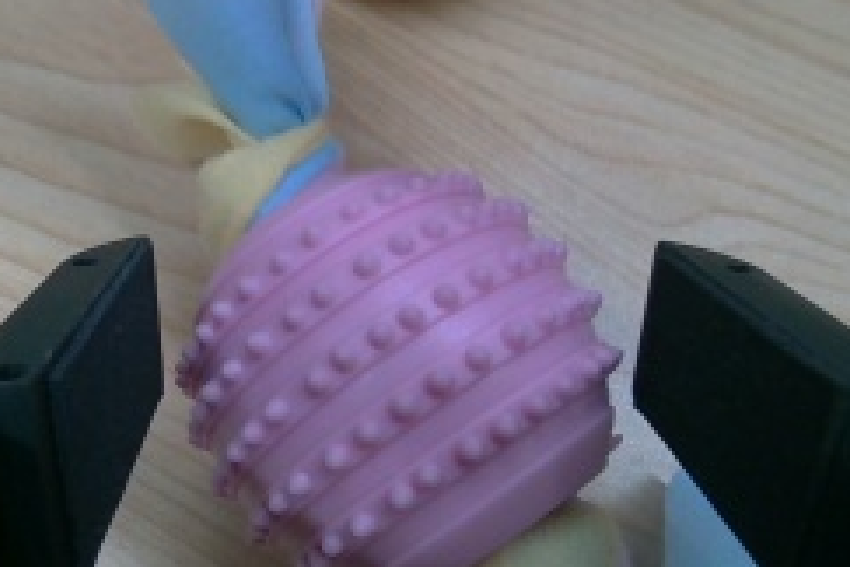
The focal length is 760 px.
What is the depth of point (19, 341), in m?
0.072
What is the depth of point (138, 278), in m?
0.091
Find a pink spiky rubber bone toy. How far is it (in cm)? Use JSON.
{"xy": [397, 362], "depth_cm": 7.2}
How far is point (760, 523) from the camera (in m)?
0.076
